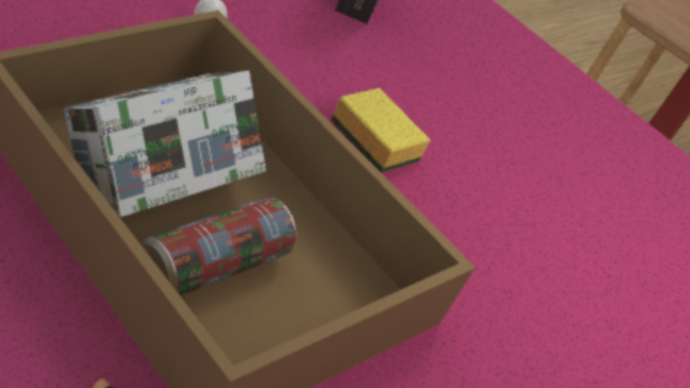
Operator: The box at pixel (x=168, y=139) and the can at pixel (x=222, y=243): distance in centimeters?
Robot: 10.3
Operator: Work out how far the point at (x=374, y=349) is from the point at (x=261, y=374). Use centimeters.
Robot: 14.9
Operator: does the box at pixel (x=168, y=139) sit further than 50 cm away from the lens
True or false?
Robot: true
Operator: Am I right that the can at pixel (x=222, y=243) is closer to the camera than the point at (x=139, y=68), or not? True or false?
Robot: true
